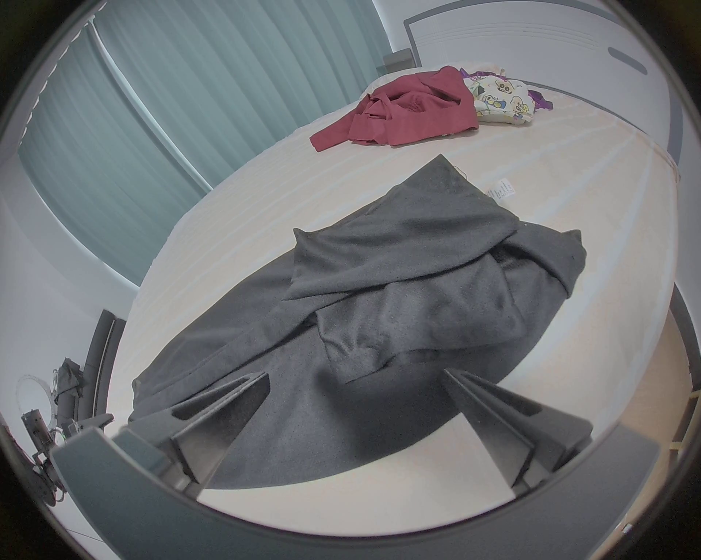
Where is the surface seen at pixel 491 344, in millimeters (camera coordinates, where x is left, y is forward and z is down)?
(-80, 89, 36)

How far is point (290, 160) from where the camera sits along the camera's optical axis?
496 millimetres

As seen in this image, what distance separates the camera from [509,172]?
166 millimetres

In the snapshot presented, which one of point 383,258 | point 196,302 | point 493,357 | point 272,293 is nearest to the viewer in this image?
point 493,357

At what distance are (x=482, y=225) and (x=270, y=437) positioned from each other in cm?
21.1

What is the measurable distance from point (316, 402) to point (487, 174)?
28.6 centimetres

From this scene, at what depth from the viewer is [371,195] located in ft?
0.74

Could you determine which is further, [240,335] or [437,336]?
[240,335]

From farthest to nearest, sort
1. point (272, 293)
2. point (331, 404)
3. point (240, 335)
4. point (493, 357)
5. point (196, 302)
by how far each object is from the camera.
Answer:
point (196, 302) > point (272, 293) > point (240, 335) > point (331, 404) > point (493, 357)

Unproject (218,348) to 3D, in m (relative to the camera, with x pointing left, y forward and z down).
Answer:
(0.143, 0.174, 0.074)

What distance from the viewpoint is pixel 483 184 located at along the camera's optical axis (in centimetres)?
17.1

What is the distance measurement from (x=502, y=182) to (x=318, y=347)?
0.21 metres

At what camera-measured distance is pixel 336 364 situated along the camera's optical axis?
11.7 centimetres

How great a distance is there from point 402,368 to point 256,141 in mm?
1642

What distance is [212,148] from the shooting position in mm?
1022

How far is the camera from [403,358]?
0.10m

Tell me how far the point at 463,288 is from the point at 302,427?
0.452ft

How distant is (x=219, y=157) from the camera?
3.564 ft

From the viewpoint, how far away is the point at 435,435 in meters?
0.08

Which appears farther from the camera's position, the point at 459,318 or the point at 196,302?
the point at 196,302

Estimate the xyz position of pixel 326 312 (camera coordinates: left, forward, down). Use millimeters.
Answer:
(17, 136, 23)

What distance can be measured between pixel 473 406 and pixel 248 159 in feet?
5.58

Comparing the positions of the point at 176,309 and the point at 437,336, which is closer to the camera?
the point at 437,336
